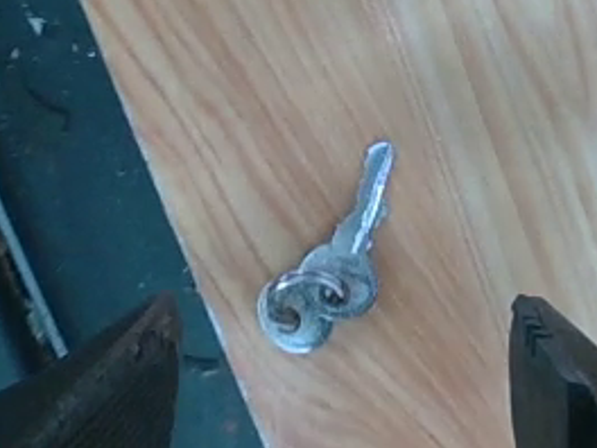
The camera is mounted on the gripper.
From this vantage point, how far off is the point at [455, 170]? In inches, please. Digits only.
7.1
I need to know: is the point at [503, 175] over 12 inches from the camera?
No.
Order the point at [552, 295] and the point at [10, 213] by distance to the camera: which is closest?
point at [552, 295]
